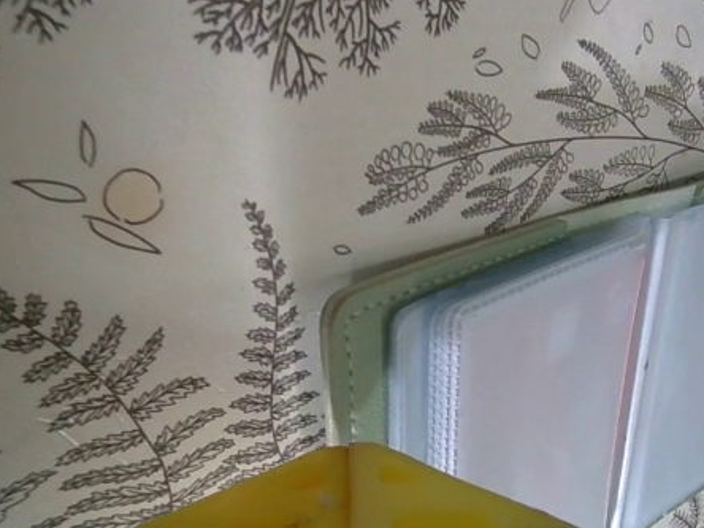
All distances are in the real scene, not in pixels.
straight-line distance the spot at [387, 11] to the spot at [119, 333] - 6 cm
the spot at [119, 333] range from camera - 8 cm
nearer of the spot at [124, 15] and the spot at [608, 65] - the spot at [124, 15]
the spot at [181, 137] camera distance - 8 cm
